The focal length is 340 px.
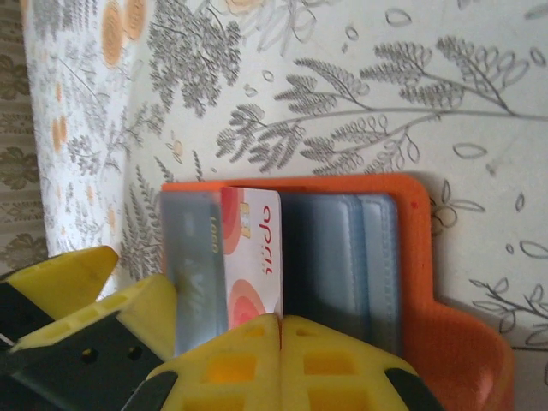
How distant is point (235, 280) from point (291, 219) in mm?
31

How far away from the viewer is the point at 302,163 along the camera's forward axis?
108 mm

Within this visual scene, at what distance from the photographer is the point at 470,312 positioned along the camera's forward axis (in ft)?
0.247

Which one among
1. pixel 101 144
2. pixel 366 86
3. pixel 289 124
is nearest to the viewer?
pixel 366 86

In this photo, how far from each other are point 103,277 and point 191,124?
15.0 cm

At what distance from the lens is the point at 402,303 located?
0.079 meters

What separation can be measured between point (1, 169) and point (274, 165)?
59.5 centimetres

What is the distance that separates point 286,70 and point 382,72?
0.116 ft

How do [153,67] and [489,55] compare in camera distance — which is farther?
[153,67]

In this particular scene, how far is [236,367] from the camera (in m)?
0.072

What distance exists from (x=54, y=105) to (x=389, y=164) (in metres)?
0.412

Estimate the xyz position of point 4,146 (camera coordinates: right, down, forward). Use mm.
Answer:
(-430, -92, 523)

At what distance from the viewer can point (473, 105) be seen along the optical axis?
0.233 feet

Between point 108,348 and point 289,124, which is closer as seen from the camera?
point 289,124

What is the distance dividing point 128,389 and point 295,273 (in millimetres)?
94

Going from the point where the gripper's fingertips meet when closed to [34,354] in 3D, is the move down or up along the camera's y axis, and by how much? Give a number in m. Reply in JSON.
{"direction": "down", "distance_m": 0.018}

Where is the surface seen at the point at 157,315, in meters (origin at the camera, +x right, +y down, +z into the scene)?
(-0.054, 0.050, 0.151)

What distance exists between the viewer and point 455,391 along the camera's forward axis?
0.073 m

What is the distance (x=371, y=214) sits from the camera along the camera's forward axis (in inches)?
3.13

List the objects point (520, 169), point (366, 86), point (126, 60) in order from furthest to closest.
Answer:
point (126, 60) → point (366, 86) → point (520, 169)

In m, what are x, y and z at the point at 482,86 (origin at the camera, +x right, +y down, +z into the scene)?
(0.043, -0.025, 0.069)

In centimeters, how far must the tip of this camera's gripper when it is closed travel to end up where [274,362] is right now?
2.8

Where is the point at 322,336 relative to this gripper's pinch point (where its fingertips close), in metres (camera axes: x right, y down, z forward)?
(0.009, -0.006, -0.017)

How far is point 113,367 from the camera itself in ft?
0.432

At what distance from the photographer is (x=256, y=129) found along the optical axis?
12.3 centimetres

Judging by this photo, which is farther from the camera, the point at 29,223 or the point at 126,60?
the point at 29,223

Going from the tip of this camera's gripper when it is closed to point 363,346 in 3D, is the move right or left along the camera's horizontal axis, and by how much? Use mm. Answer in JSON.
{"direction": "right", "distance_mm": 17}
